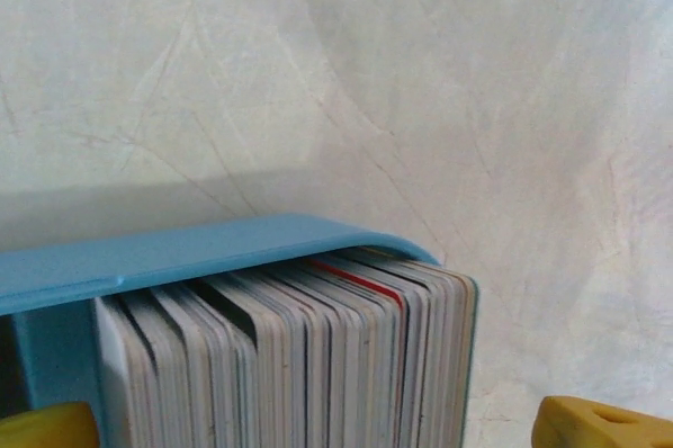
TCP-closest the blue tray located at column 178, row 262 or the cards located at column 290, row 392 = cards
